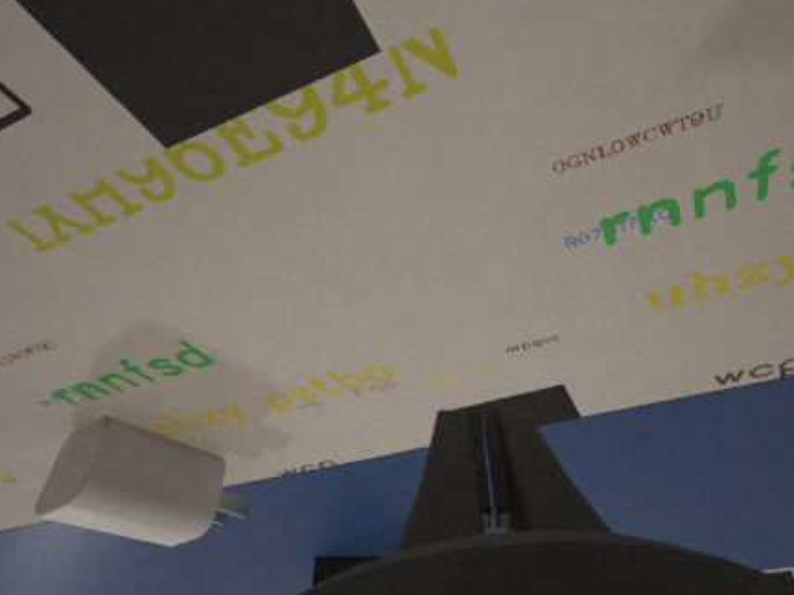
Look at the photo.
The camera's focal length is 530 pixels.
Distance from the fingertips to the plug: 12.1 cm.
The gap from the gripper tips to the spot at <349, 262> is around 4.4 cm.
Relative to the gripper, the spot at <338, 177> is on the left.
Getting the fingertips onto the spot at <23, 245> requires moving 9.6 cm to the left, 3.0 cm up and 1.9 cm forward.
